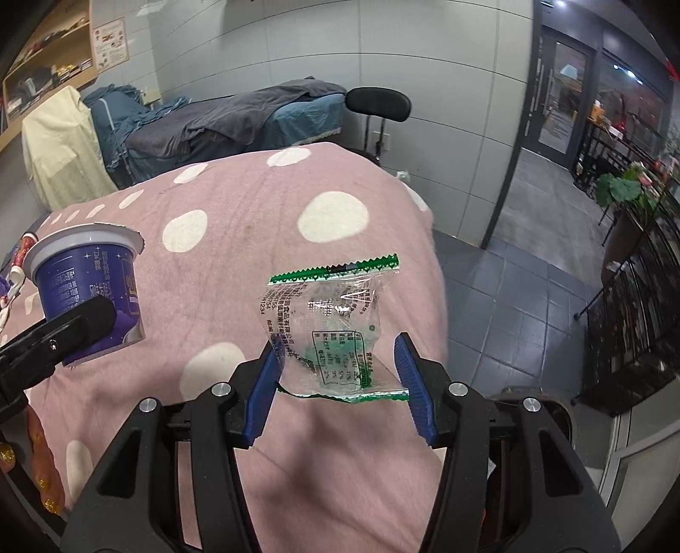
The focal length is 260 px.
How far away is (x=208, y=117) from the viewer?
0.713 m

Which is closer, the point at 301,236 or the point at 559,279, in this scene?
the point at 301,236

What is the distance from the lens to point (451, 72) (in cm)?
74.6

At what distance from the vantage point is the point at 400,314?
0.185 m

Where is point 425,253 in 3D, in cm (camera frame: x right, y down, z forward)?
(8.1, -2.2, 24.6)

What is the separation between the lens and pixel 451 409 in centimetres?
6.9

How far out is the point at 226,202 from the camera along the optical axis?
309mm

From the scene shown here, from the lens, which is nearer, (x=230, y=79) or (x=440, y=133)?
(x=440, y=133)

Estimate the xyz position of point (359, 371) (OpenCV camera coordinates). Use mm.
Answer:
(7, 37, 97)

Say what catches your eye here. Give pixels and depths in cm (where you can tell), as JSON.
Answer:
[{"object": "clear plastic wrapper", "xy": [331, 327]}, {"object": "blanket", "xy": [255, 204], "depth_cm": 29.4}, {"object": "black stool", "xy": [378, 104], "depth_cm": 89.1}]

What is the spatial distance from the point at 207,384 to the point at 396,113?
1.045 meters

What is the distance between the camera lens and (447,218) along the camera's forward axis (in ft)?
4.150

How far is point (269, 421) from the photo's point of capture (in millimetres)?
140

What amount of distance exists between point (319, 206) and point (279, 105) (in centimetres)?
69.6

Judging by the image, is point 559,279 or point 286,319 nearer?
point 286,319

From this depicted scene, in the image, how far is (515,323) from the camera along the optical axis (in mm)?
945

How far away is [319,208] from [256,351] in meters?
0.151

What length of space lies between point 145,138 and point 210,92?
75.9 centimetres
